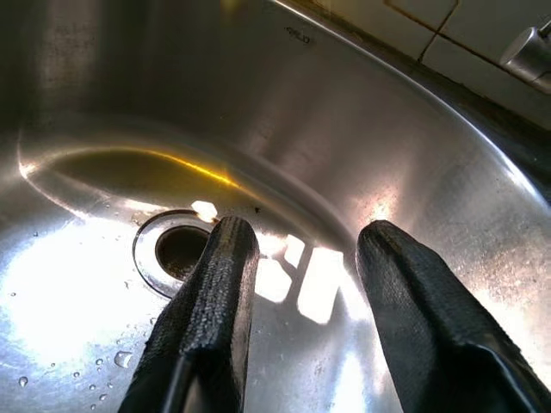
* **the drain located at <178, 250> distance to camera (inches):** 13.3
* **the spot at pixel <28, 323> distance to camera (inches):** 9.9
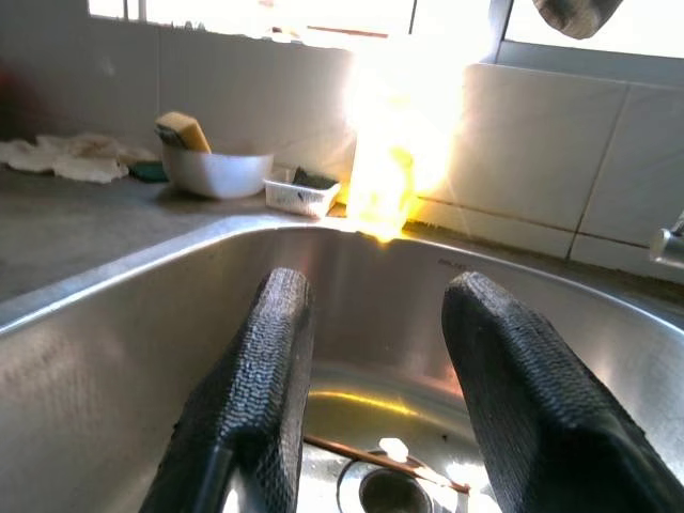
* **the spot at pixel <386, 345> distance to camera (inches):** 19.6
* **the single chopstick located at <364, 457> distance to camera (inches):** 16.7
